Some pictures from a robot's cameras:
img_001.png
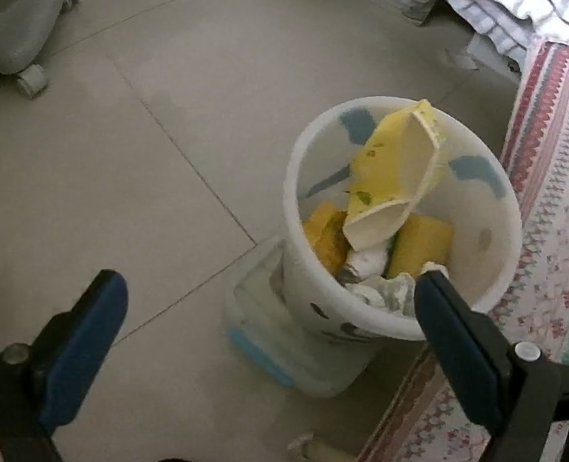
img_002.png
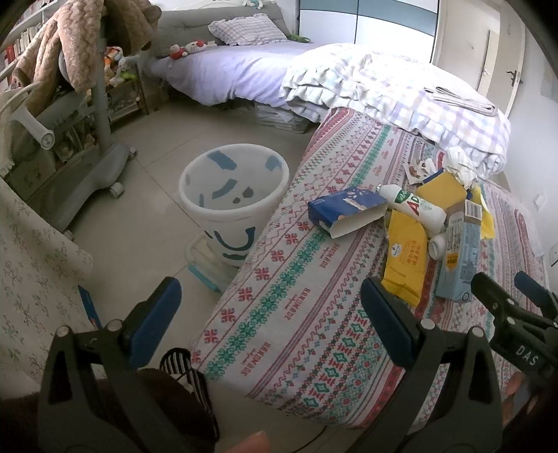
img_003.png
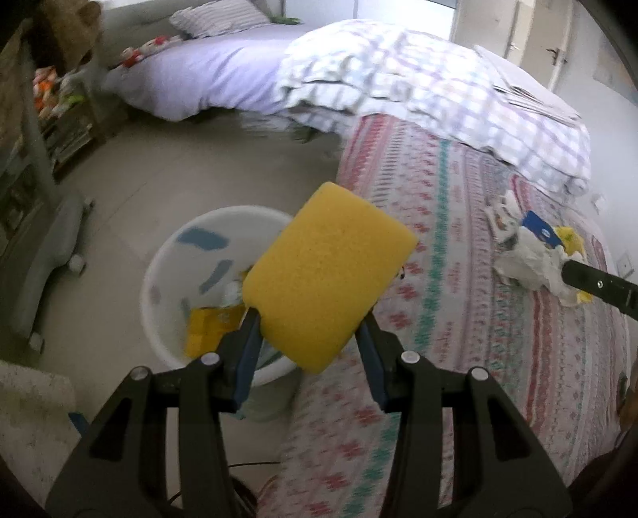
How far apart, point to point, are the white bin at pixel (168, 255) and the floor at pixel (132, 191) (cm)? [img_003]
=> 71.3
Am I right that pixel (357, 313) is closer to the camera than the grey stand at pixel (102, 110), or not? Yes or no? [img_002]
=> yes
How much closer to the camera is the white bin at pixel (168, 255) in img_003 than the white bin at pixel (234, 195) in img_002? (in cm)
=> 25.4
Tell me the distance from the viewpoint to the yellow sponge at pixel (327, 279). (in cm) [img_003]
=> 11.1
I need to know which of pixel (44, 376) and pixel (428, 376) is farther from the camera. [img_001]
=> pixel (428, 376)
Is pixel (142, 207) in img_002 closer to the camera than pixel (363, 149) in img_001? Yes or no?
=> no
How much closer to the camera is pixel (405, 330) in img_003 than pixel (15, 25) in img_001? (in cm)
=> 32.1
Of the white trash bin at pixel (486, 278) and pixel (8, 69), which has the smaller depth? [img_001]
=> white trash bin at pixel (486, 278)
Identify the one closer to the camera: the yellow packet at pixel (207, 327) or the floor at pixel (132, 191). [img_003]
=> yellow packet
